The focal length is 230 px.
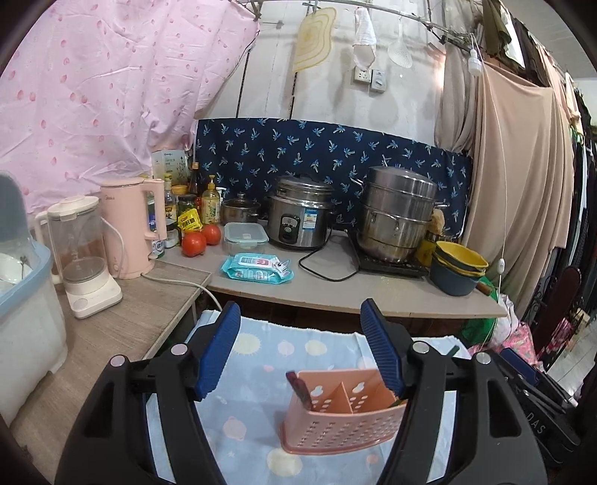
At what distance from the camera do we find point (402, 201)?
2.291 feet

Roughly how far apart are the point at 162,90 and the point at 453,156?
139.0cm

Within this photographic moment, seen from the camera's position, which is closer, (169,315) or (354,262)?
(169,315)

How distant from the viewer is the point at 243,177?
110.2 centimetres

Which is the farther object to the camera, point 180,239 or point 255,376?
point 180,239

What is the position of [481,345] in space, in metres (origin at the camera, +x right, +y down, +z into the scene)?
(0.795, 0.452, 0.689)

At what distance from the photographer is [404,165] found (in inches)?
39.31

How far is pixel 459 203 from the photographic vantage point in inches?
37.02

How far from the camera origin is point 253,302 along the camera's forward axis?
0.612 metres

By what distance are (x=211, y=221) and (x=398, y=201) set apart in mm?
747

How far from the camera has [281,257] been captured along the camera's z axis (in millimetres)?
802

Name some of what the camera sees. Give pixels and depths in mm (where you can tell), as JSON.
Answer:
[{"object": "wipes pack", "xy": [258, 267], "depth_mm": 632}, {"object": "light blue patterned cloth", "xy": [261, 347], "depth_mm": 427}, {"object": "rice cooker", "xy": [302, 213], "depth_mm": 816}, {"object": "steel steamer pot", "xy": [397, 220], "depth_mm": 714}, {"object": "pink kettle", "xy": [131, 228], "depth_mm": 446}, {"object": "blender", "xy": [84, 257]}]

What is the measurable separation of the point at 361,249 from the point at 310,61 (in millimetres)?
822

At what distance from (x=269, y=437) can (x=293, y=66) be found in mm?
1240

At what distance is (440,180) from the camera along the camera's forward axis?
38.49 inches

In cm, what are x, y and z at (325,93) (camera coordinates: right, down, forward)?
(13.9, -77.2, 100.5)

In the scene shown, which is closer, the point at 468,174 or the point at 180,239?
the point at 180,239

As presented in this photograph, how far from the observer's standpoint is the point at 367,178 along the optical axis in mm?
798
